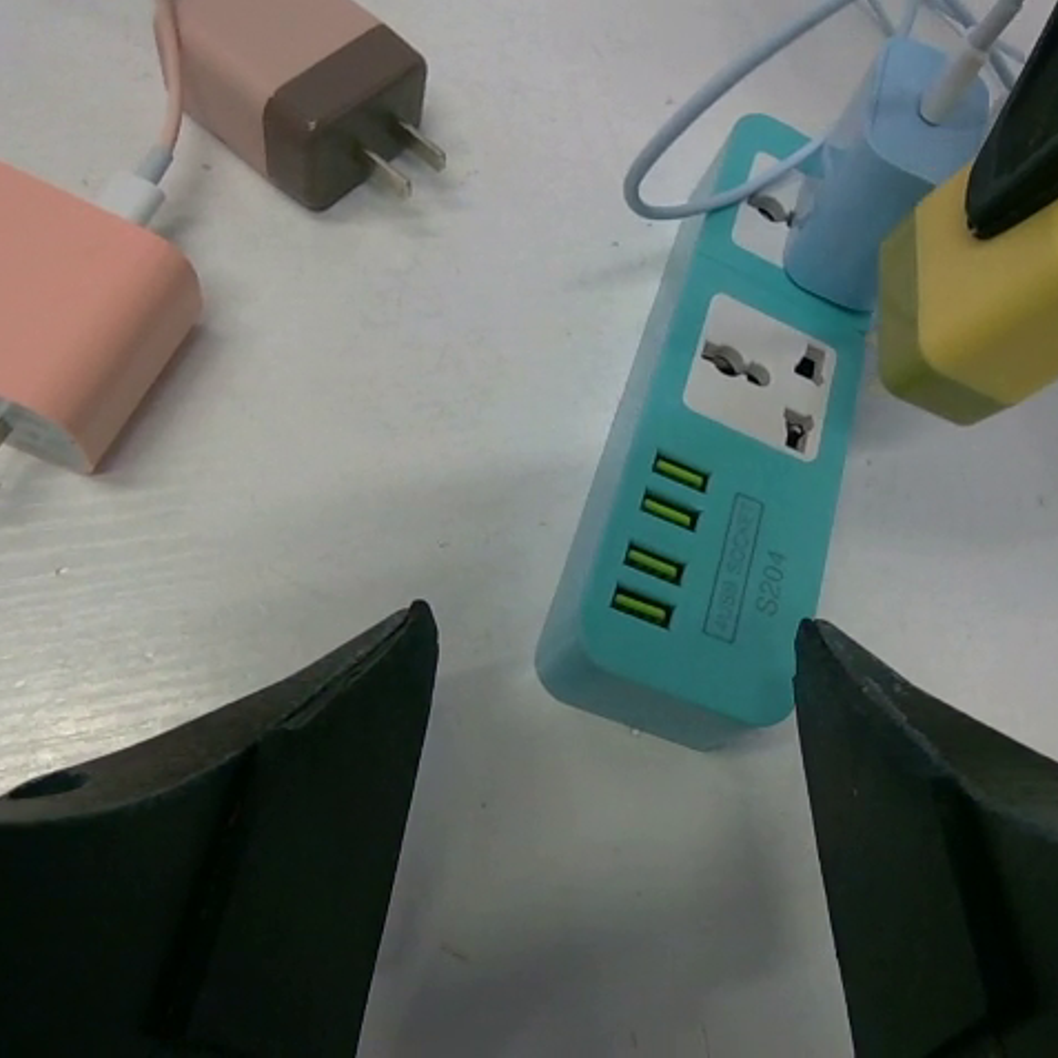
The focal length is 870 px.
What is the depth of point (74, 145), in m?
0.191
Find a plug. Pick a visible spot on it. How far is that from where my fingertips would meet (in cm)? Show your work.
Where the fingertips would meet: pixel (614, 634), depth ~ 14.9 cm
Plug: pixel (67, 302), depth ~ 15.3 cm
Forward = object depth - fingertip depth = 15.3 - 14.9 = 0.4 cm
Right of the fingertips ~ -9.8 cm
Down from the fingertips ~ -5.8 cm
Straight-line distance = sqrt(forward**2 + right**2 + down**2) = sqrt(0.4**2 + (-9.8)**2 + (-5.8)**2) = 11.4 cm
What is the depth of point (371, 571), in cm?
18.2
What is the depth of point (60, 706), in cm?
15.4
